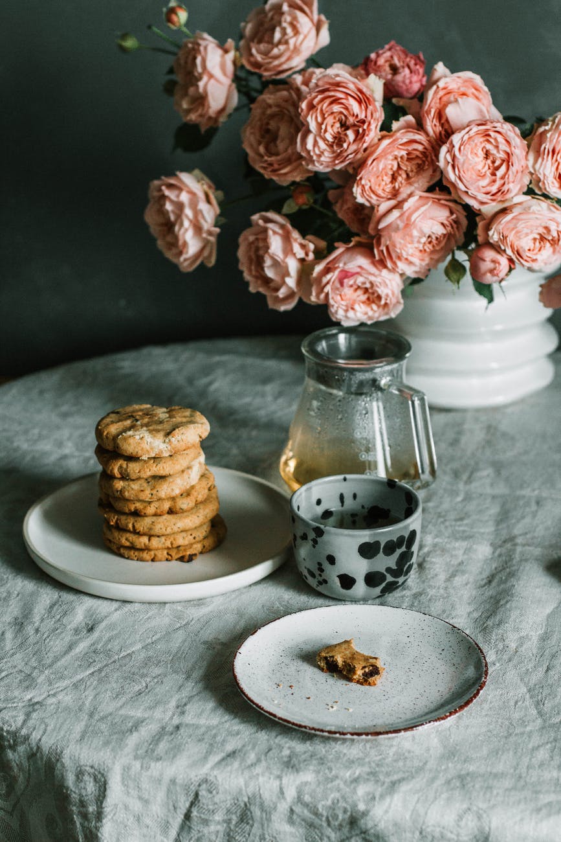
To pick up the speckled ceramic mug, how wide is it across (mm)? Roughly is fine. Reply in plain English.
To fit around the speckled ceramic mug, the fingers should spread 85mm.
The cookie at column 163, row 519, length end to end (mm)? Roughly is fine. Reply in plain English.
Tip to tip, the cookie at column 163, row 519 measures about 77mm.
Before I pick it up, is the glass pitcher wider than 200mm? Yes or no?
no
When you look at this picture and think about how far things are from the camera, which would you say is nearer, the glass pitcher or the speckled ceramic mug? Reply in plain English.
Checking the glass pitcher against the speckled ceramic mug, the one with less depth is the speckled ceramic mug.
